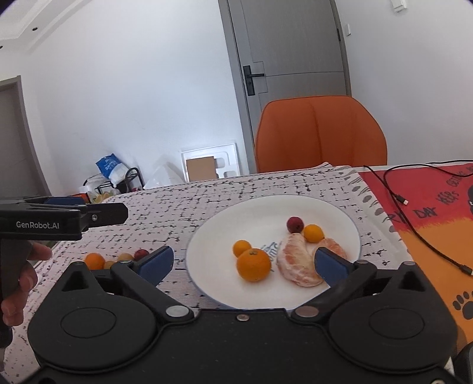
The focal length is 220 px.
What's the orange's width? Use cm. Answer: approximately 3.9 cm
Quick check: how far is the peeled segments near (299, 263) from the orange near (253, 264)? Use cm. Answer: approximately 5.0 cm
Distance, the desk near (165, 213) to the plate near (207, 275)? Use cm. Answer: approximately 23.0 cm
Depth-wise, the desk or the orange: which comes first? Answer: the orange
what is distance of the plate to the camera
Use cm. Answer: approximately 23.6 cm
